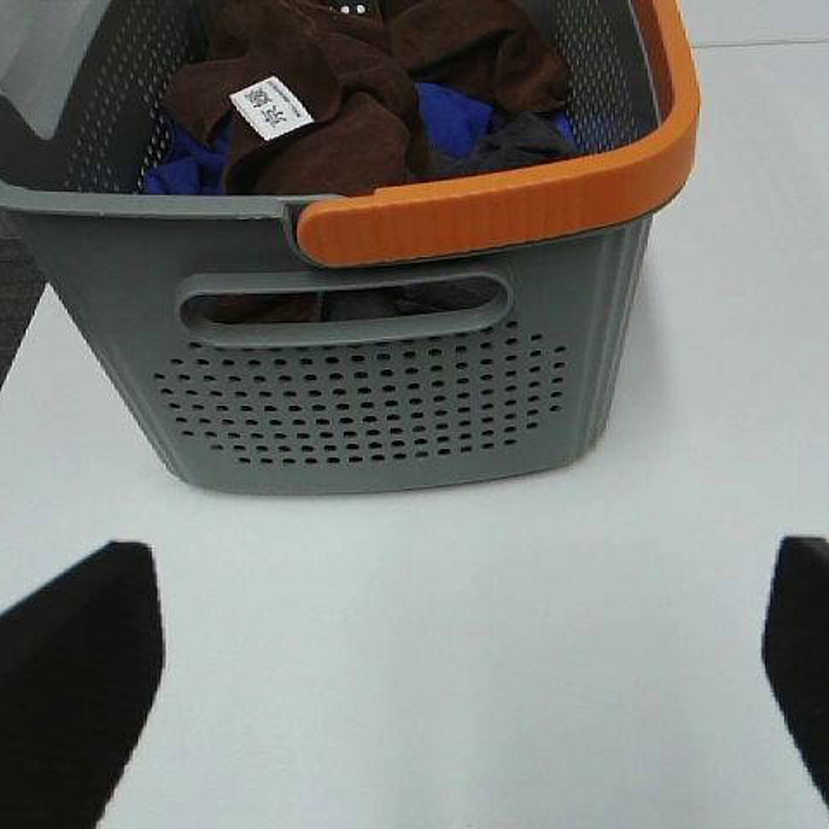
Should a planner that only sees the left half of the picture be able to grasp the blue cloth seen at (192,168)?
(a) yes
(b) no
a
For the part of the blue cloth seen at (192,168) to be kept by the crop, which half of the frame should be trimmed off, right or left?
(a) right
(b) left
a
